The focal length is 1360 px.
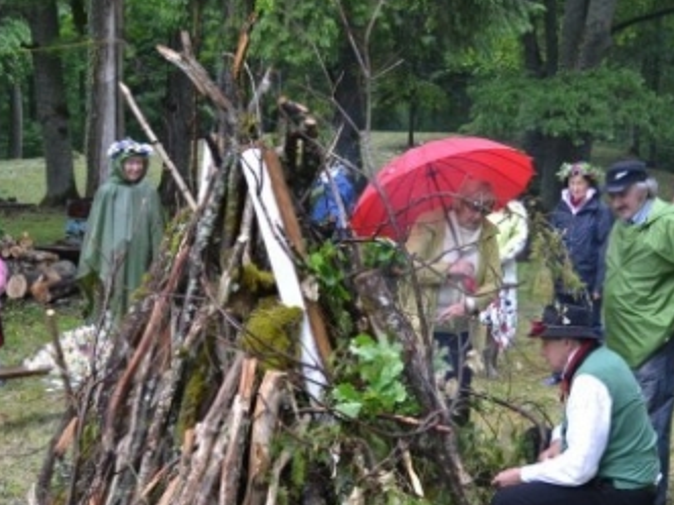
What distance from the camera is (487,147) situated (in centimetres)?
789

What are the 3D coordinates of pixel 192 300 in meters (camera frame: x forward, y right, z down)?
(6.03, -0.63, 0.21)

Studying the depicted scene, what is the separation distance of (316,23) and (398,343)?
384 inches

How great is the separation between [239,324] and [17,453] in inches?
129

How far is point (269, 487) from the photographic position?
5.39 meters

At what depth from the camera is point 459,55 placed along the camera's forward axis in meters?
17.9

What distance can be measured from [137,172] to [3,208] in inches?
629

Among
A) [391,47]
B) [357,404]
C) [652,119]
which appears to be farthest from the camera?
[652,119]

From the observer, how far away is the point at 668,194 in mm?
31406

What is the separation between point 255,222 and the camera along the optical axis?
6.06 meters

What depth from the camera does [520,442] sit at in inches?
254

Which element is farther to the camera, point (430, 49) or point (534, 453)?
point (430, 49)

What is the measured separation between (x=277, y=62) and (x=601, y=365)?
32.9 feet

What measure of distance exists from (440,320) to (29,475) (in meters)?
2.51

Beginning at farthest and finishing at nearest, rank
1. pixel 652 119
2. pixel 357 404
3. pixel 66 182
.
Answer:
pixel 66 182, pixel 652 119, pixel 357 404

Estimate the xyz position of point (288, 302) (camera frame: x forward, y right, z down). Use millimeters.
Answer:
(5844, -207, 214)

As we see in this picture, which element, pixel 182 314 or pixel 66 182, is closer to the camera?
pixel 182 314

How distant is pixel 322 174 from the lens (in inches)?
249

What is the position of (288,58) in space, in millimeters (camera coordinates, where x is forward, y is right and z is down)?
(14968, -527, -2122)

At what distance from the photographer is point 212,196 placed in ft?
20.0

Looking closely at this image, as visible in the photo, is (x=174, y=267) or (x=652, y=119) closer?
(x=174, y=267)

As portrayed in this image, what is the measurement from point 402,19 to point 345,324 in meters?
11.4

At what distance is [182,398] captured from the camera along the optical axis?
5.83 m
